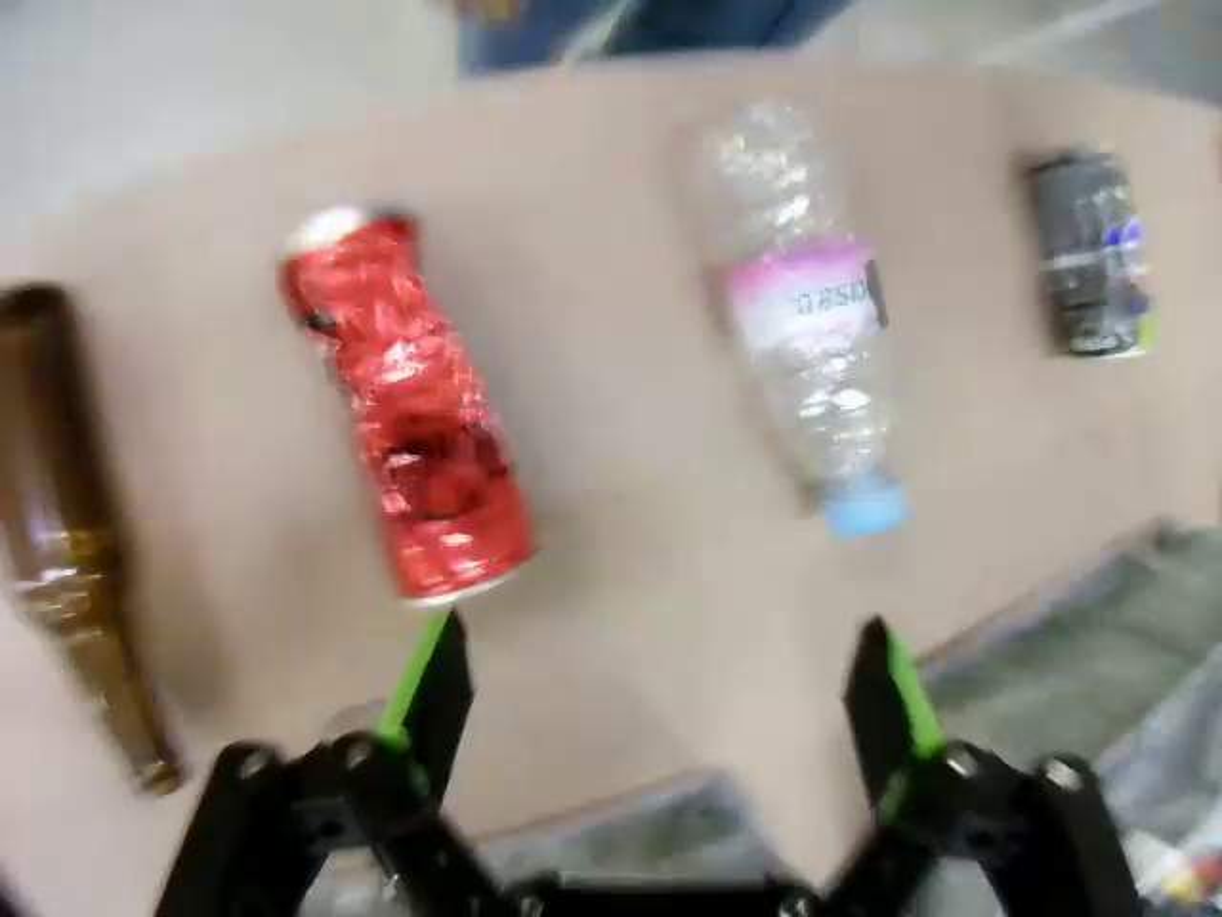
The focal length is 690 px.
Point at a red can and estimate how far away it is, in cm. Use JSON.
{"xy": [455, 520], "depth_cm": 21.2}
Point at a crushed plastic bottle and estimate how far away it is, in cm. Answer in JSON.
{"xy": [799, 277], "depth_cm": 23.0}
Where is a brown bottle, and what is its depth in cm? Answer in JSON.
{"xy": [58, 520], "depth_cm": 18.5}
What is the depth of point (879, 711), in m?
0.119
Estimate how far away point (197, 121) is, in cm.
89.1
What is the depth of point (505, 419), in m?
0.261
